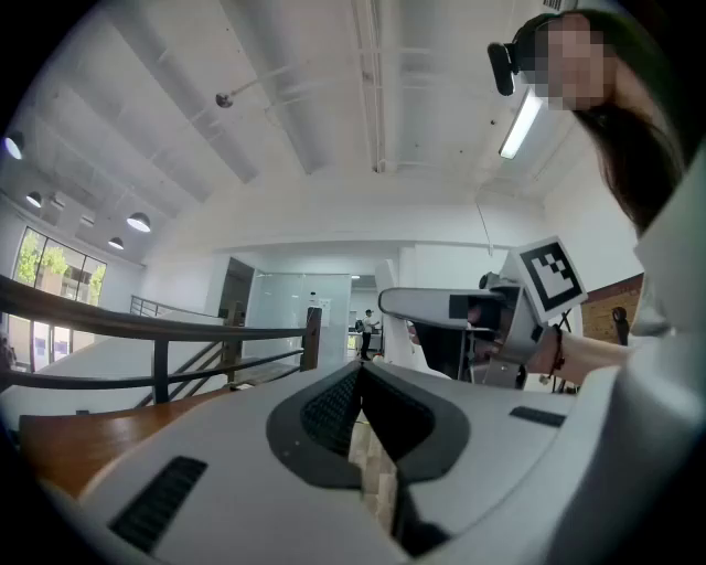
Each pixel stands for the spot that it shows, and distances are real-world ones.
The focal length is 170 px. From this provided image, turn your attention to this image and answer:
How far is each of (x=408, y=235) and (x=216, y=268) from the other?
3.497 metres

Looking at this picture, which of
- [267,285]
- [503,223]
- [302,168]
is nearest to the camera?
[503,223]

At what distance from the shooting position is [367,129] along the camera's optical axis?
1.655 metres

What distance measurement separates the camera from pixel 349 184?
2.403 m

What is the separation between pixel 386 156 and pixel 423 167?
0.614 m

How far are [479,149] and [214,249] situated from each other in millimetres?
4552

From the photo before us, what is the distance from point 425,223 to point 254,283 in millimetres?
4022

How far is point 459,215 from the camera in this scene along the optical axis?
2.030 m

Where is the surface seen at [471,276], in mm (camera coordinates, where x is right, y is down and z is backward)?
(1456, -64, -1831)

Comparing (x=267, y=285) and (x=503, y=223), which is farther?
(x=267, y=285)

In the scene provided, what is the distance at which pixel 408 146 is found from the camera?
191.4 centimetres

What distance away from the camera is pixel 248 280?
12.775 ft

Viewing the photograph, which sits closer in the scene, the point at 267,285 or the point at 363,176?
the point at 363,176

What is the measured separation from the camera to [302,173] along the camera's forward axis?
253.7 centimetres

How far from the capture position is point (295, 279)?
13.219 ft

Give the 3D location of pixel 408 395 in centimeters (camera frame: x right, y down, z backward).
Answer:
(2.4, 5.1, -6.4)

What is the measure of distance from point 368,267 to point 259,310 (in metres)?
2.963

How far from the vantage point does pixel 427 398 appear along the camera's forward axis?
0.059 meters

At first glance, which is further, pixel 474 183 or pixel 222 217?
pixel 222 217

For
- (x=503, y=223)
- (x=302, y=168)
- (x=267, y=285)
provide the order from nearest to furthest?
1. (x=503, y=223)
2. (x=302, y=168)
3. (x=267, y=285)

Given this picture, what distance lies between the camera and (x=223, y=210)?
268.3cm

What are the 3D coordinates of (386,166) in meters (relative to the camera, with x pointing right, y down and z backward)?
(0.487, -1.762, -2.221)

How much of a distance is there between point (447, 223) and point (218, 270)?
13.388 feet
